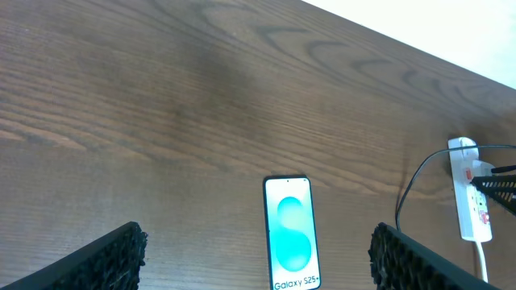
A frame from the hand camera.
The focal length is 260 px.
Question: In the gripper's camera frame: up or down to point at the phone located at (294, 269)?
Answer: Down

Question: Is the phone to the gripper's left or to its right?
Answer: Right

Question: How far forward must the end effector still travel before its fingertips draw even with the phone?
Answer: ~17.7 cm

